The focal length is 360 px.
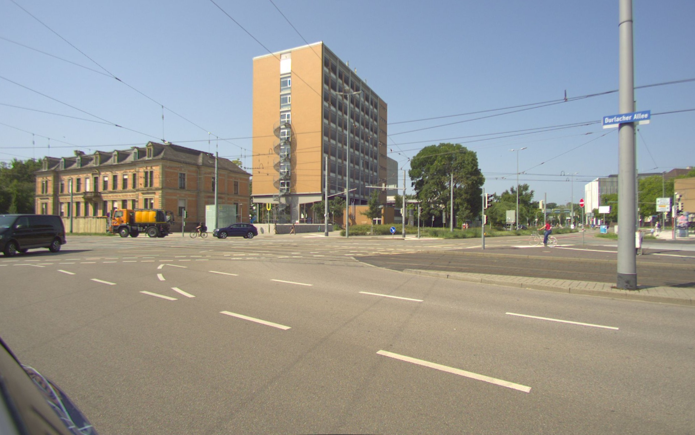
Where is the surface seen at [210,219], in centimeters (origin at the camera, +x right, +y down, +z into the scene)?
(-1952, 43, 5372)

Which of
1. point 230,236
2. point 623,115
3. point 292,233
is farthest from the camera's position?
point 292,233

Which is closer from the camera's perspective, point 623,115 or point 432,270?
point 623,115

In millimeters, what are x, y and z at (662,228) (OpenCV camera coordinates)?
(39168, 1472, 44200)

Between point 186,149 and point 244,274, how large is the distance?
57904 mm

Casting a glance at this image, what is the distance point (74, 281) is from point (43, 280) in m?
1.15

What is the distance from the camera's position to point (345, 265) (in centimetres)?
1405

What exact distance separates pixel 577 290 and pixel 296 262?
9984mm

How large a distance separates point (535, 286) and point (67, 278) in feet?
40.4

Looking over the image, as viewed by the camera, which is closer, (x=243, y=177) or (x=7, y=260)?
(x=7, y=260)

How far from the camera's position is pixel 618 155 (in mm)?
8091

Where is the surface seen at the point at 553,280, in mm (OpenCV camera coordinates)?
(5450, 1599, 9323)

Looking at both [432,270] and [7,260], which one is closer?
[432,270]

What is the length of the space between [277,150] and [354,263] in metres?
65.4

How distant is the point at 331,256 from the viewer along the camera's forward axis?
57.3ft

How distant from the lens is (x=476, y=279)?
9603 mm

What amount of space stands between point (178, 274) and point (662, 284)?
535 inches

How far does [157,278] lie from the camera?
10.0 meters

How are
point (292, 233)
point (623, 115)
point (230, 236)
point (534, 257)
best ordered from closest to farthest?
point (623, 115)
point (534, 257)
point (230, 236)
point (292, 233)

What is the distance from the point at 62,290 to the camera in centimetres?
810

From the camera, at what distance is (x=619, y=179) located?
8.07 meters

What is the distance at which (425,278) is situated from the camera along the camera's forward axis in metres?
10.2

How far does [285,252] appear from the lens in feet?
67.9
